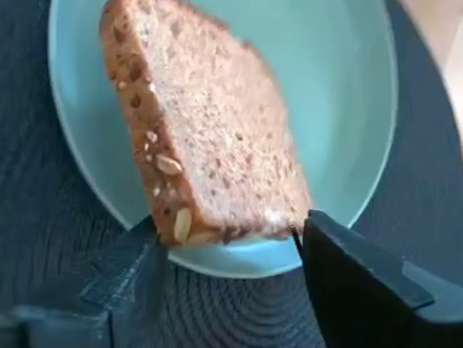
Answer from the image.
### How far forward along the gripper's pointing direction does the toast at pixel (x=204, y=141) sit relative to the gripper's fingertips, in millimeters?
11 millimeters

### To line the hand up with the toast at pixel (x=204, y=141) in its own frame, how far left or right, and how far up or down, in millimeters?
left: 8 millimeters / up: 21 millimeters

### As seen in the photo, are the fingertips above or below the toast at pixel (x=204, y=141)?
below

